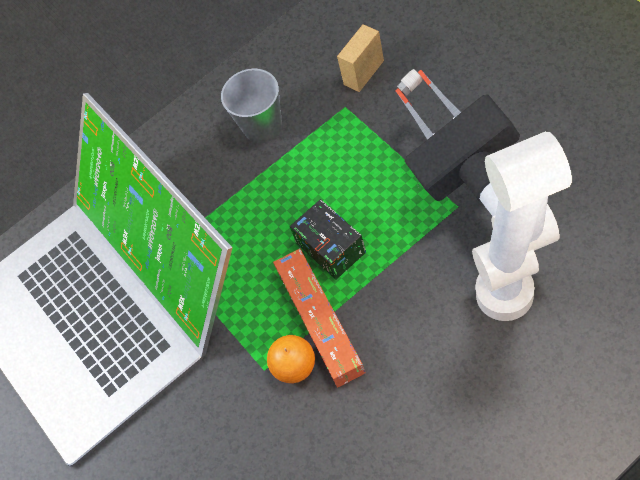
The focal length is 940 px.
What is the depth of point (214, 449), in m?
1.267
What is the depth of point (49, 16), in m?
2.710
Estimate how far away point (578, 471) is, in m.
1.175
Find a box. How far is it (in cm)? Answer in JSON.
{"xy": [360, 58], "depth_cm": 144.9}
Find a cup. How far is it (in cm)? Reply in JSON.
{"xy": [253, 99], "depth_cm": 149.0}
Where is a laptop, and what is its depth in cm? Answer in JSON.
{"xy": [108, 294], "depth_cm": 139.1}
